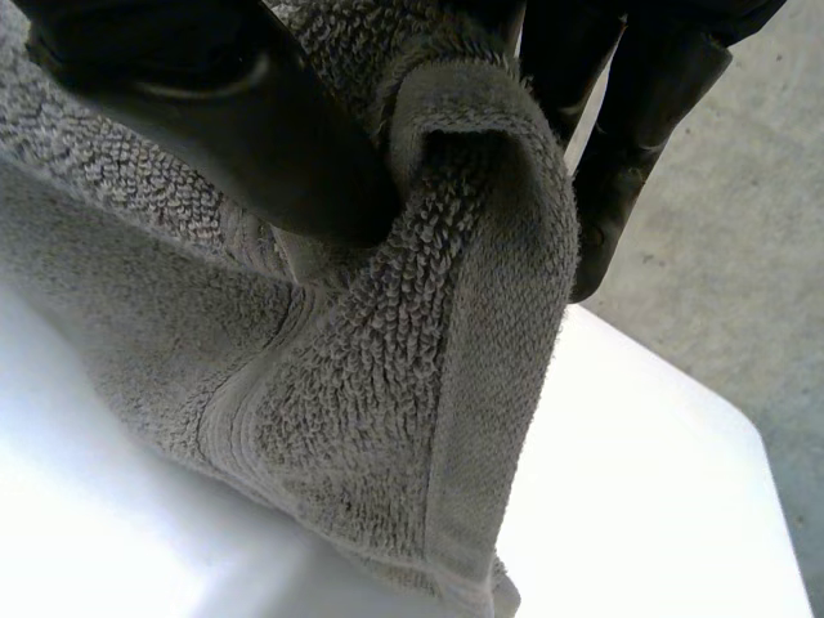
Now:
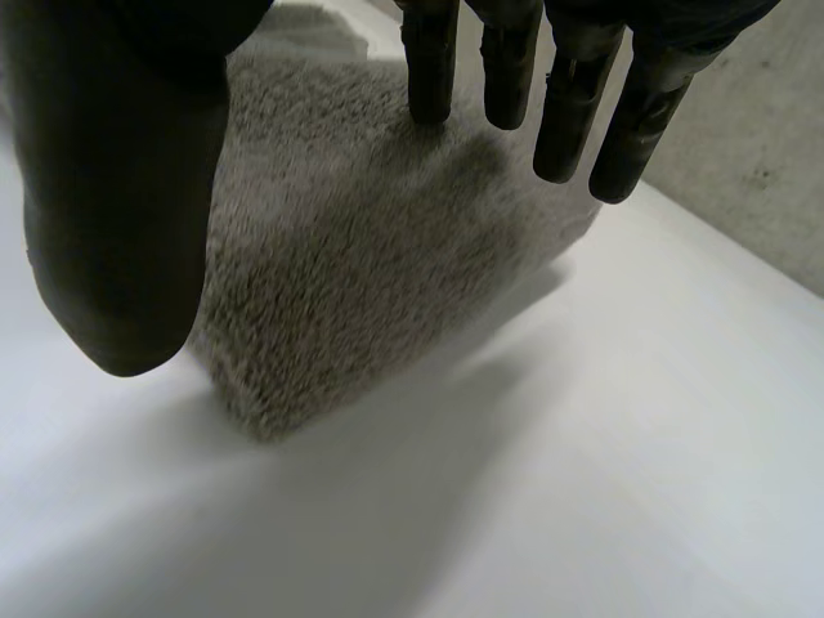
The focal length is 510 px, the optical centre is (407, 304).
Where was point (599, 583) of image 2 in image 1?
[248, 533]
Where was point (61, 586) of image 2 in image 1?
out of view
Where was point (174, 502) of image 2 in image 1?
out of view
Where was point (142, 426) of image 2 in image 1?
out of view
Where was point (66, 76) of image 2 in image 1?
on the gripper
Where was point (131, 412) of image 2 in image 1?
out of view
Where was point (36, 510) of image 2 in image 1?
out of view
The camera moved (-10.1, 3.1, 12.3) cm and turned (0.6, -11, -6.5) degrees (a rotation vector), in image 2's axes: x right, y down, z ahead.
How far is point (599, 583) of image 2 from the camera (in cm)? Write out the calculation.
Match in image 1: (248, 533)
Lens distortion: small
With the camera's turn undone = (248, 533) rotated by (-0.6, 11, 6.5) degrees = (326, 516)
Disparity in x = 326 − 599 = -273 px
Pixels from centre = 326 − 407 = -81 px
Depth = (focal length × move right − pixels from centre × move ahead) ÷ disparity = (510 × (-10.1) − (-81) × 12.3) ÷ (-273) = (-5151 − (-996.3)) ÷ (-273) = -4154.7 ÷ (-273) = 15.2 cm
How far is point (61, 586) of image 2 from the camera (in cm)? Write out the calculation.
Match in image 1: out of view, so can't triangulate
Depth by eye ≈ 9.9 cm
